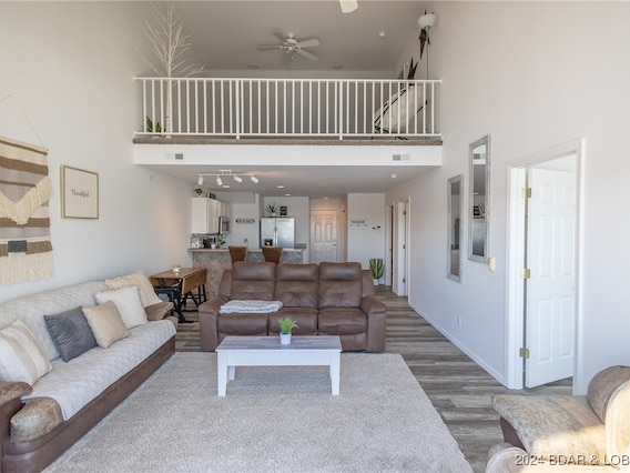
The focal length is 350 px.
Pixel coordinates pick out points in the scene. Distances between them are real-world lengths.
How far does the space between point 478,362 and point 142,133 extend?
4.96 metres

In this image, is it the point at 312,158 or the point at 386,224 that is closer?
the point at 312,158

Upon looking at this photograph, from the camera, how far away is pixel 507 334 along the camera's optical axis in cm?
309

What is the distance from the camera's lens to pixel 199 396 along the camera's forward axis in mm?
2930

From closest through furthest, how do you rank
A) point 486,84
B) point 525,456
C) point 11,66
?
point 525,456
point 11,66
point 486,84

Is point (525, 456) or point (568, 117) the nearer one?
point (525, 456)

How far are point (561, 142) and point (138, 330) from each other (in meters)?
3.89

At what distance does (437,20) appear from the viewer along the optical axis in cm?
486

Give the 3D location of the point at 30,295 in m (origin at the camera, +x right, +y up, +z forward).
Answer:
(-2.29, -0.48, 2.82)

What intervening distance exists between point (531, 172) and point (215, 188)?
21.1 feet

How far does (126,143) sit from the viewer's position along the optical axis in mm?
4556

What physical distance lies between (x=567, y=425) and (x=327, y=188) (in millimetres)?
6710

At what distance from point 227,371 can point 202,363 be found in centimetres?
63

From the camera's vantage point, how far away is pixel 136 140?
185 inches

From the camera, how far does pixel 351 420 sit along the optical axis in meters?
2.57

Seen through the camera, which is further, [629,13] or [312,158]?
[312,158]

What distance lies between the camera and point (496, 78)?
10.7 ft

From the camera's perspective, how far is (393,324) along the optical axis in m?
5.20

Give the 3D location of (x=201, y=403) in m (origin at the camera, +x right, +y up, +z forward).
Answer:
(-0.92, -1.35, 2.82)

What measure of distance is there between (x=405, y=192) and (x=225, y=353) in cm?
504

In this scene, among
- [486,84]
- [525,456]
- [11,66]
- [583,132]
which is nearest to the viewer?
[525,456]

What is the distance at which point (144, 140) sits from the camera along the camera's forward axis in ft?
15.4

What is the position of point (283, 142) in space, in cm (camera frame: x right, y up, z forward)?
(-42, 126, 467)
